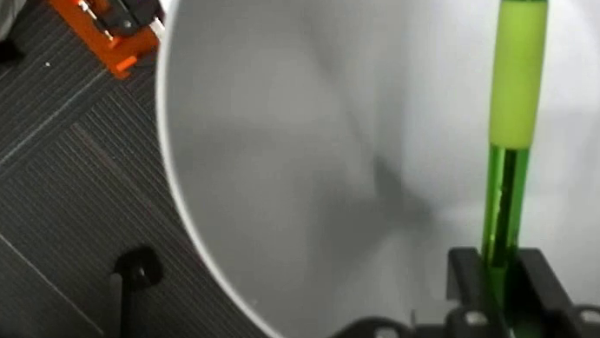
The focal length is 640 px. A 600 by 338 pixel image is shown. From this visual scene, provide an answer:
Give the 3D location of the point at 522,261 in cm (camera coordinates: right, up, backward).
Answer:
(5.5, -2.3, -15.1)

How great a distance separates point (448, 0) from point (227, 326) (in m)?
0.976

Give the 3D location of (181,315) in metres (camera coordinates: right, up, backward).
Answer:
(-0.203, -0.257, -1.125)

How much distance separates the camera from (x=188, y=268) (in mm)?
1093

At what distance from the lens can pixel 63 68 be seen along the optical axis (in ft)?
3.337

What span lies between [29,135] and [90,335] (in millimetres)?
365

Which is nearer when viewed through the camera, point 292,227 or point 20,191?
point 292,227

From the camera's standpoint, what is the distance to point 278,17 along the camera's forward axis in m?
0.193

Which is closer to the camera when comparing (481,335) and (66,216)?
(481,335)

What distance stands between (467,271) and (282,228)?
3.09 inches

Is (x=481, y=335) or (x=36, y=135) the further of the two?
(x=36, y=135)

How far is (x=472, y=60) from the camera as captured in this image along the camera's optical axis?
0.752 feet

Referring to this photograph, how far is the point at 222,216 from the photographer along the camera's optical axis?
187 mm

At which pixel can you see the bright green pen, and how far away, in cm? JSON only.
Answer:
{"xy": [517, 72], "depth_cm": 13.6}

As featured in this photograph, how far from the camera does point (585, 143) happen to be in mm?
229

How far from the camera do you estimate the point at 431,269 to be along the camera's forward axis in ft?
0.797

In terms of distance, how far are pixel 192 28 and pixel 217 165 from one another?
0.138 feet

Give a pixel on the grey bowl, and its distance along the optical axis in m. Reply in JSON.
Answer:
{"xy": [252, 122], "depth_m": 0.200}

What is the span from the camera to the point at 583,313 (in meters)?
0.121
